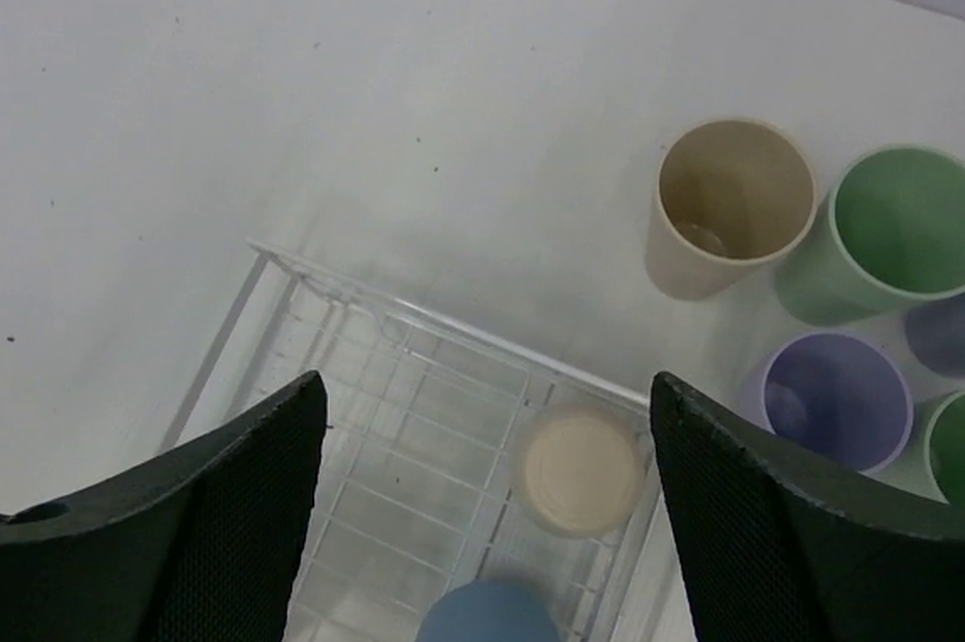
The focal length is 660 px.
Input: In the camera view, is neither 'the gripper is right of the mouth-up green cup at (905,235)' nor 'the mouth-up green cup at (905,235) is left of the gripper' false?
A: yes B: no
Output: B
Input: If the left side of the image is trimmed away right up to the gripper, is the small matte purple cup at (828,394) removed?
A: yes B: no
Output: B
Input: Coming at the mouth-up green cup at (905,235) from the side nearest the gripper: is that from the right or left in the image?
A: left B: right
Output: A
Input: To close the sideways distance to the small matte purple cup at (828,394), should the arm shift left or right as seen by the wrist camera?
A: right B: left
Output: A
